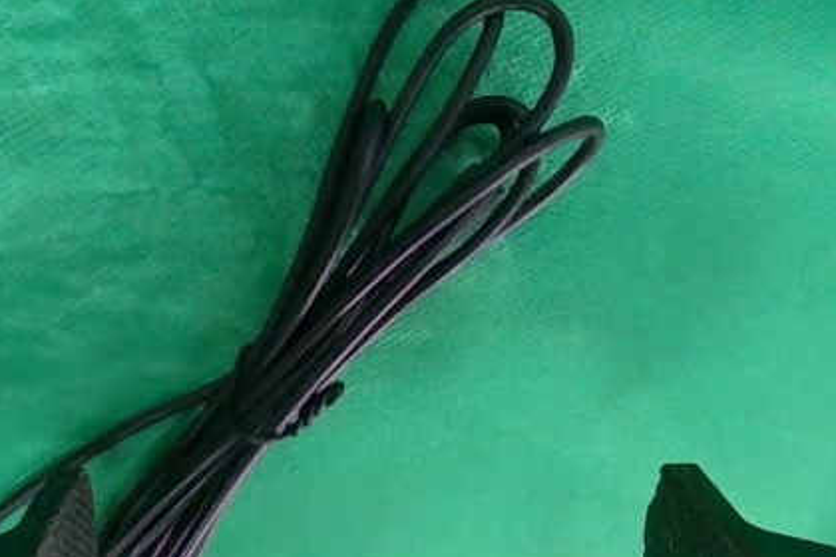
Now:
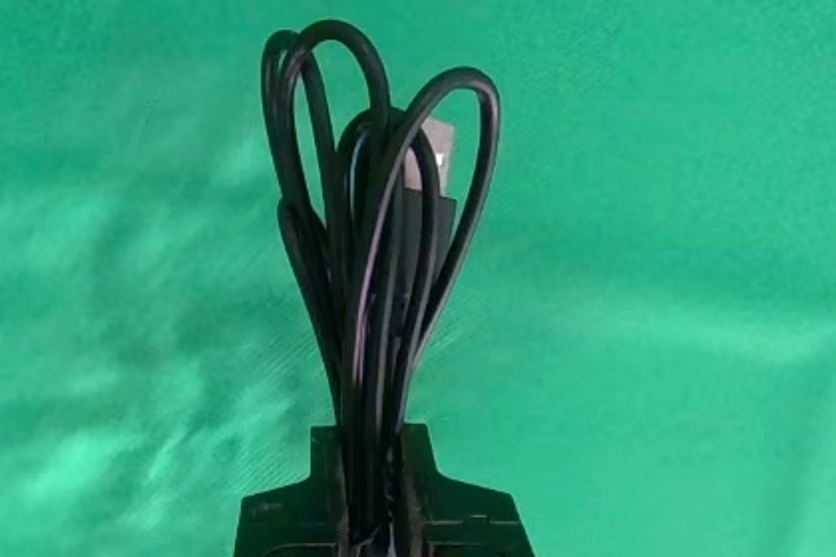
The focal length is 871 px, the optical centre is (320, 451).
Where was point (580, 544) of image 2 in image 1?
[676, 383]
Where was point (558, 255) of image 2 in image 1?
out of view
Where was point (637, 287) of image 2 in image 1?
[835, 38]
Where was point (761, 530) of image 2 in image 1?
out of view
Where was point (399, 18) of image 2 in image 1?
out of view
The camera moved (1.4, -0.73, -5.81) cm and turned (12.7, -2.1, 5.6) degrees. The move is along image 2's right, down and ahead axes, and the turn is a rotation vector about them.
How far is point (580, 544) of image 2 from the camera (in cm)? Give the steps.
Same point in image 1: (676, 383)
Lens distortion: small
With the camera's turn undone = (676, 383) rotated by (-12.7, 2.1, -5.6) degrees = (716, 540)
Shift in x = 716 - 580 = 136 px
Pixels from centre = 716 - 320 = 396 px
Depth = (focal length * move right - pixels from centre * move ahead) / shift = (871 * 1.4 - 396 * (-5.81)) / 136 = (1219.4 - (-2300.76)) / 136 = 3520.16 / 136 = 25.9 cm
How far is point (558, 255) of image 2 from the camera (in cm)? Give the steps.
Same point in image 1: out of view, so can't triangulate
Depth by eye ~ 23.1 cm
